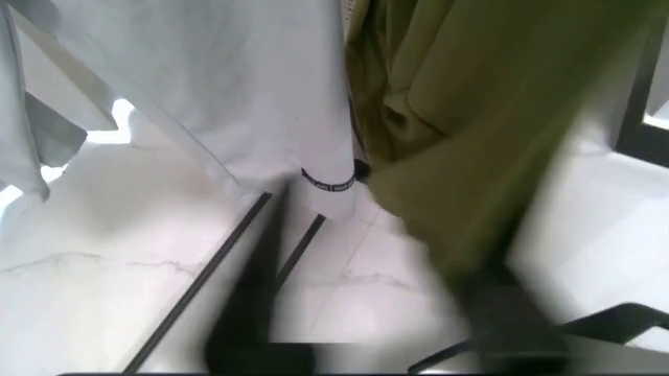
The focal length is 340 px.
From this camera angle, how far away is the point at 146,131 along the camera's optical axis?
0.95 metres

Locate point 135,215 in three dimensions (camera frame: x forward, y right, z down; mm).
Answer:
(804, -466, 60)

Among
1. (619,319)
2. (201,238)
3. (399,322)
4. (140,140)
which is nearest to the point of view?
(619,319)

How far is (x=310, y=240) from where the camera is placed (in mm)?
732

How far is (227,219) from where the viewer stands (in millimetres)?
774

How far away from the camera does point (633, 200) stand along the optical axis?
690 mm

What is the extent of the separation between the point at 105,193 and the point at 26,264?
218 millimetres

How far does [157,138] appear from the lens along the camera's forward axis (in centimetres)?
93.5

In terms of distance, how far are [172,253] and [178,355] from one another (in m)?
0.21

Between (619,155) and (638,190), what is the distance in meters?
0.09

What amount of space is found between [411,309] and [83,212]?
2.620 ft

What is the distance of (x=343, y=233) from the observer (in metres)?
0.74

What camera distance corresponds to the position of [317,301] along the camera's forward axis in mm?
667

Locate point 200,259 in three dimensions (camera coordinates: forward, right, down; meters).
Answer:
(0.729, -0.282, 0.149)

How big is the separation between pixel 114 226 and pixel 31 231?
0.21 metres

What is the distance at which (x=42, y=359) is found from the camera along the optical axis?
0.65 metres

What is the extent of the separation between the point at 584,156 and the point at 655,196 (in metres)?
0.15

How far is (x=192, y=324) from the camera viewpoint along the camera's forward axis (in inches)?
26.13

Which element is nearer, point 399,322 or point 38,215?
point 399,322

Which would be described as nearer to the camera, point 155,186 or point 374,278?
point 374,278

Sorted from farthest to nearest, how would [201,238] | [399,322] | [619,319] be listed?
[201,238], [399,322], [619,319]

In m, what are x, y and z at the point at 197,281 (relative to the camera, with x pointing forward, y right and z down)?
(0.704, -0.278, 0.189)

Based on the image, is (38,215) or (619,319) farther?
(38,215)
